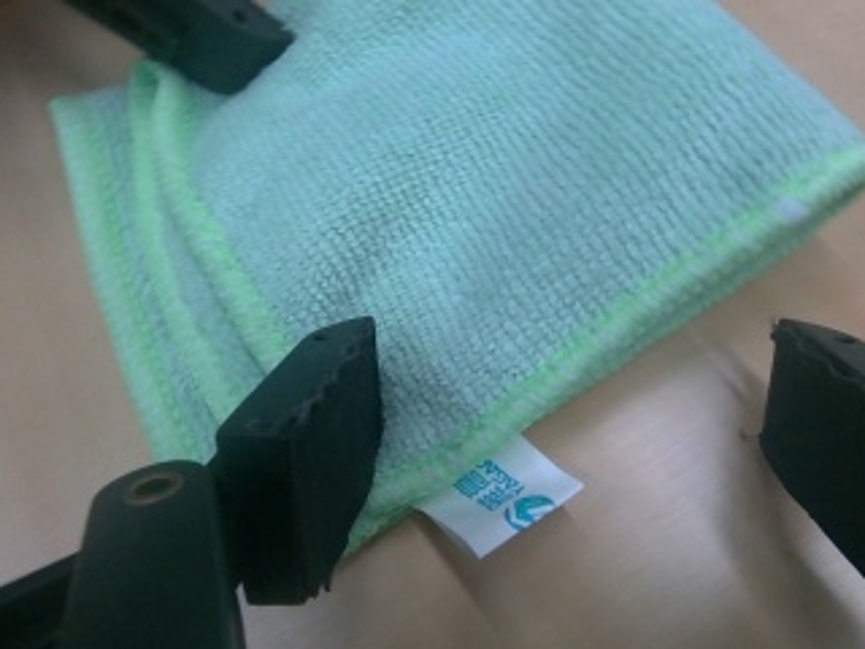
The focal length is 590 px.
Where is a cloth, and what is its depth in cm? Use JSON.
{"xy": [501, 174], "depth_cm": 9.9}
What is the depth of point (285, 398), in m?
0.067
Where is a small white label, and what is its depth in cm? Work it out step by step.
Pixel: (501, 496)
Edge pixels: (449, 534), (551, 462)
Size in the image = √((551 - 449)² + (534 - 462)²) = 125 px
True size ≈ 1.9 cm
Depth = focal length · true size / size in the image = 590 · 1.9 / 125 = 9.0 cm
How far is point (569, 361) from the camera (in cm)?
8.8
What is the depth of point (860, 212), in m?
0.122
